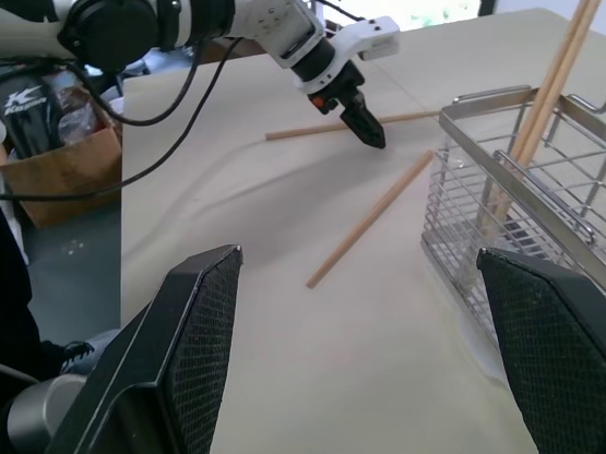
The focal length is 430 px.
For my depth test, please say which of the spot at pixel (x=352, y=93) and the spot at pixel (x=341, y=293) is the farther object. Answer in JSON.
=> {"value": "spot at pixel (x=352, y=93)"}
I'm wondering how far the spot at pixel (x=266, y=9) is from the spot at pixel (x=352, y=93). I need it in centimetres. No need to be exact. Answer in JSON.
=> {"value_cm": 13}
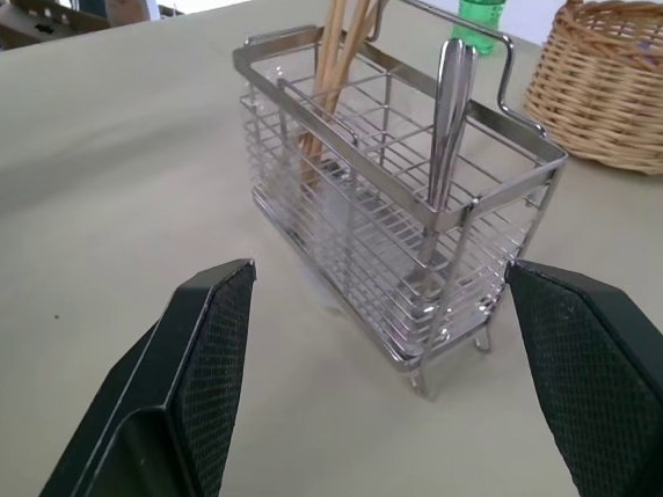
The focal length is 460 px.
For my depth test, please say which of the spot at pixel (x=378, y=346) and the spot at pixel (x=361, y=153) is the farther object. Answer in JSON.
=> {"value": "spot at pixel (x=378, y=346)"}
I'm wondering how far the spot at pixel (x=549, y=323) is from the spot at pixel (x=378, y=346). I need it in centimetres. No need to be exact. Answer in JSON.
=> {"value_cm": 21}
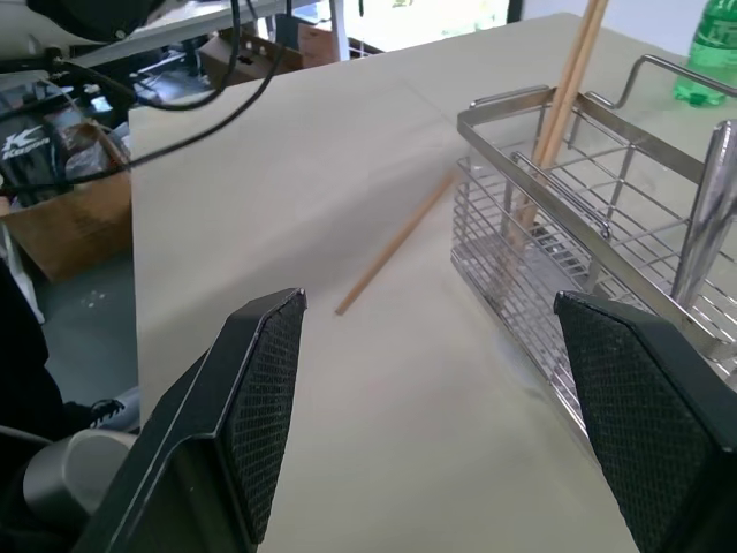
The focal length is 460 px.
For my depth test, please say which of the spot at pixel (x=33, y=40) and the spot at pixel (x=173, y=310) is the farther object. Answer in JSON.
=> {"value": "spot at pixel (x=173, y=310)"}
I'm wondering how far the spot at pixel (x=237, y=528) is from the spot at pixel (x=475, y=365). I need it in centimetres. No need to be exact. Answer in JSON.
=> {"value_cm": 27}
